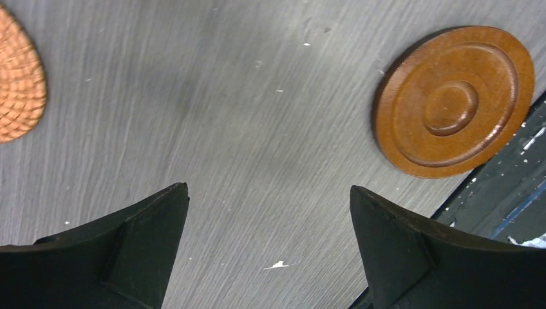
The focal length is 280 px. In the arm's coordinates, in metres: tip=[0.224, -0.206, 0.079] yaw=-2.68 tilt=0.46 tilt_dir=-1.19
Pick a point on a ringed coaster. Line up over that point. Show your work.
Ringed coaster: pixel (454, 96)
Spot straight below the gripper: (266, 144)
Offset right in the picture ≈ 0.133 m
Offset up in the picture ≈ 0.036 m
Picture right, in the arm's axes = (cos(yaw), sin(yaw)) = (cos(-2.68), sin(-2.68)) = (-0.895, -0.445)
Picture up, in the arm's axes = (-sin(yaw), cos(yaw)) = (0.445, -0.895)
Move = offset right * picture right + offset up * picture up = 0.133 * (-0.895, -0.445) + 0.036 * (0.445, -0.895) = (-0.103, -0.091) m
Target = tip + move = (0.224, -0.206) + (-0.103, -0.091) = (0.121, -0.297) m
Length of the move = sqrt((-0.103)^2 + (-0.091)^2) = 0.137 m
Lined up before moving (within 0.02 m)? 0.137 >= 0.02, so no
